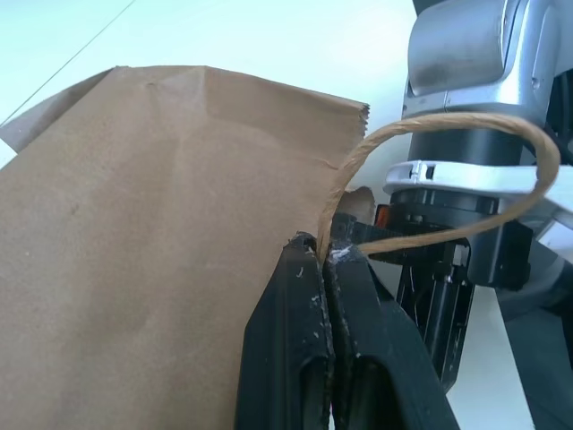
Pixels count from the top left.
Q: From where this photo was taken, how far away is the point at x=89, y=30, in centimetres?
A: That's 41.4 centimetres.
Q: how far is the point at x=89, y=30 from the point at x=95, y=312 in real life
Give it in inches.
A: Close to 17.1 inches.
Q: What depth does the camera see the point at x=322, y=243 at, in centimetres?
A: Depth: 8.3 centimetres.
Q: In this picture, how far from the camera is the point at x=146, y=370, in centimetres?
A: Somewhere near 9.9 centimetres.
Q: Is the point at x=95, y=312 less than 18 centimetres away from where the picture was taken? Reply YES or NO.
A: YES.
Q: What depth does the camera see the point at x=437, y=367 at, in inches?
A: It's roughly 5.4 inches from the lens.
